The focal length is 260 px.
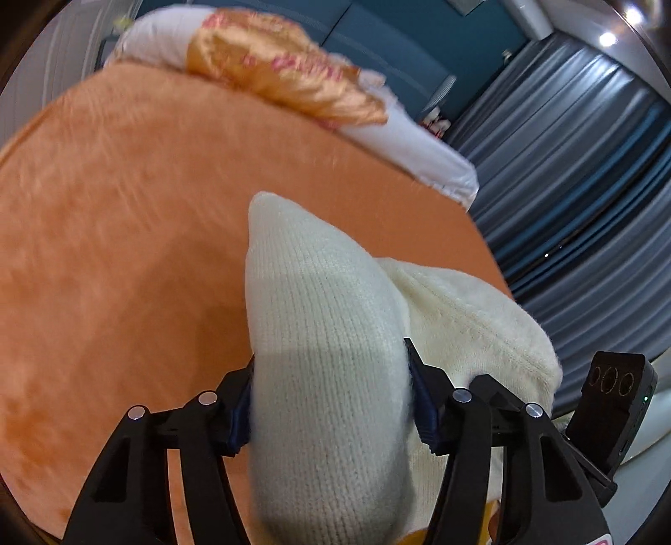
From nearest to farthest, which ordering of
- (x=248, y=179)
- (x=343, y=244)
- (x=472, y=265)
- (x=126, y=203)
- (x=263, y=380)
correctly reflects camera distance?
(x=263, y=380) → (x=343, y=244) → (x=126, y=203) → (x=248, y=179) → (x=472, y=265)

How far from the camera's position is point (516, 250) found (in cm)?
105.2

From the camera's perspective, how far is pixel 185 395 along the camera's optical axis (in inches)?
8.14

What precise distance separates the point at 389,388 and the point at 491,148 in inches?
64.48

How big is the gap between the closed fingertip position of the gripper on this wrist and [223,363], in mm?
179

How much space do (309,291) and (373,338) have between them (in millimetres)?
35

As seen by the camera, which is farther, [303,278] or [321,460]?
[303,278]

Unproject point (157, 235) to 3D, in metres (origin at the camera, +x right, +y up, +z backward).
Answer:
(-0.232, 0.056, -0.274)

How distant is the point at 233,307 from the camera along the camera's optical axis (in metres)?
0.292

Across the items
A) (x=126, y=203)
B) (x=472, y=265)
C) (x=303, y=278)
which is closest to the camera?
(x=303, y=278)

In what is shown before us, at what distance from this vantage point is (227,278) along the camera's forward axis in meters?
0.307

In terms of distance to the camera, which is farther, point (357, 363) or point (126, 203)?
point (126, 203)

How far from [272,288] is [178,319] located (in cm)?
19.6

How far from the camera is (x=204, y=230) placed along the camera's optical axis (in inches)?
12.61

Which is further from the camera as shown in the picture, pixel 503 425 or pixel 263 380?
pixel 263 380

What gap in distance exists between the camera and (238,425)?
0.232ft

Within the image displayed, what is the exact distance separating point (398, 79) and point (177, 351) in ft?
6.418

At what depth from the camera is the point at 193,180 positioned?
351 millimetres

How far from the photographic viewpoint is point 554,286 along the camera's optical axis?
84.5cm

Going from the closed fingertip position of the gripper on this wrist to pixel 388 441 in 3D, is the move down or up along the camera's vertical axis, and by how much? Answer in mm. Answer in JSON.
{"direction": "down", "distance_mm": 22}

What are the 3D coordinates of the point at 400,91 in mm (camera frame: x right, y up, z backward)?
(451, 1341, -1465)

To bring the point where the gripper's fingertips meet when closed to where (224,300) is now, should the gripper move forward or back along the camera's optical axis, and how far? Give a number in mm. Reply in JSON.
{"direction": "forward", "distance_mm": 160}

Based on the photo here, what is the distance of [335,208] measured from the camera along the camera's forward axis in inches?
20.46

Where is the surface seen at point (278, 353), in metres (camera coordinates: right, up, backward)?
(-0.023, -0.029, -0.097)

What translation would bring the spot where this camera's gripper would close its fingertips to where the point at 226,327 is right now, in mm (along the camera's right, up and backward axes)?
(-126, -20, -143)

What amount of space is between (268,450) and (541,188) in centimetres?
142.5

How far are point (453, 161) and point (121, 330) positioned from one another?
1.276 m
